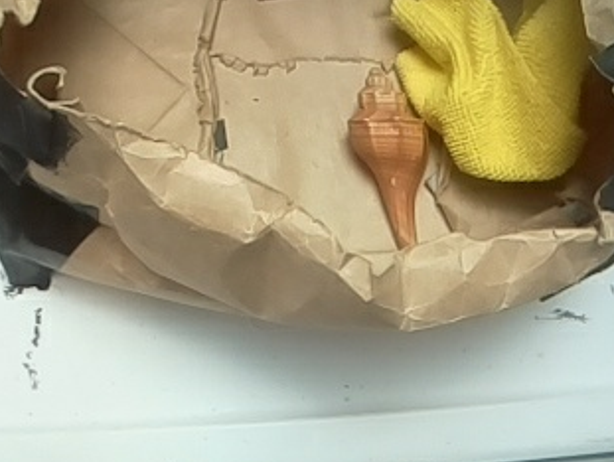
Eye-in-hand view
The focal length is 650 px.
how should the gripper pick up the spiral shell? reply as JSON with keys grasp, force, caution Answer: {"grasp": "close on the wider body below the pointed spire", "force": "light", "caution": "it may be brittle, so don't squeeze hard or drop it"}
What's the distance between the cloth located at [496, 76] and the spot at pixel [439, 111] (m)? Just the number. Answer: 0.025
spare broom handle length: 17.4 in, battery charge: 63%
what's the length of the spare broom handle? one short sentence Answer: The spare broom handle is 17.4 in long.
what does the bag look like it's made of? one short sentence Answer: It looks like crumpled brown paper.
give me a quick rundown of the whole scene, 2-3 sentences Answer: An open, crumpled brown paper bag sits on a white surface with a few dark marks on it. Inside are an orange-brown spiral shell and a bright yellow textured cloth. There are black patches on the left side of the bag.
